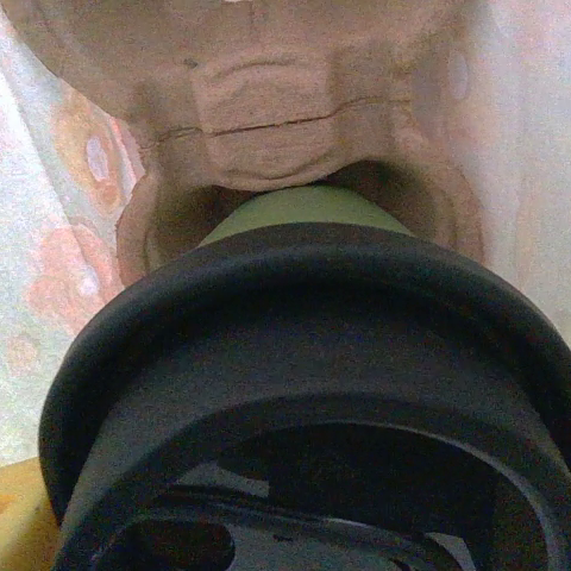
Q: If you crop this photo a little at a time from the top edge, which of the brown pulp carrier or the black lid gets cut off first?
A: the brown pulp carrier
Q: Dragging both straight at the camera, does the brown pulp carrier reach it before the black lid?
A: no
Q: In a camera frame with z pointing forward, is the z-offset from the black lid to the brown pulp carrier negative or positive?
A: positive
